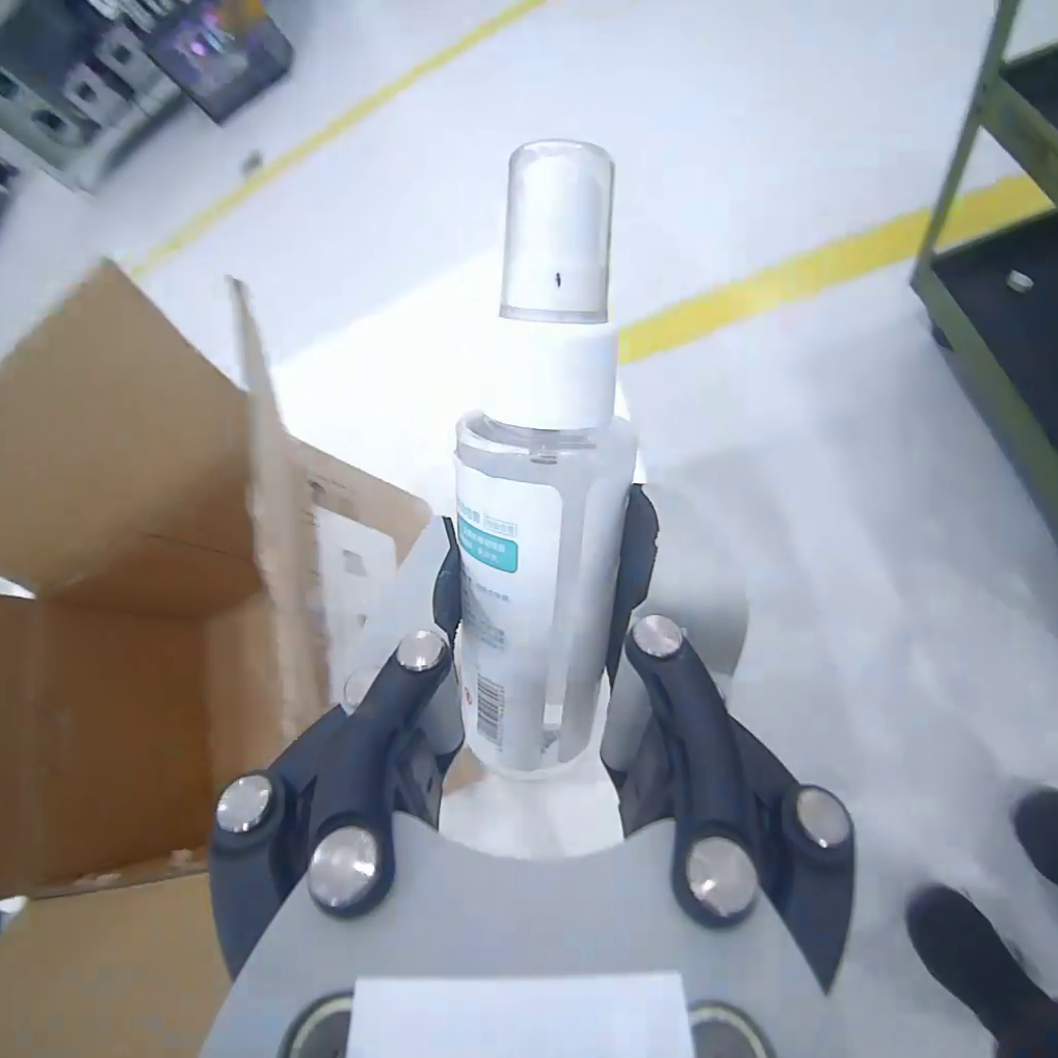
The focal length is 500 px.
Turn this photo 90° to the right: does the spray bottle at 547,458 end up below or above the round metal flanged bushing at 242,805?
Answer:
below
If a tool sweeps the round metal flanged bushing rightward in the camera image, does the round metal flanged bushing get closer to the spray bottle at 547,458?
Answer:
yes
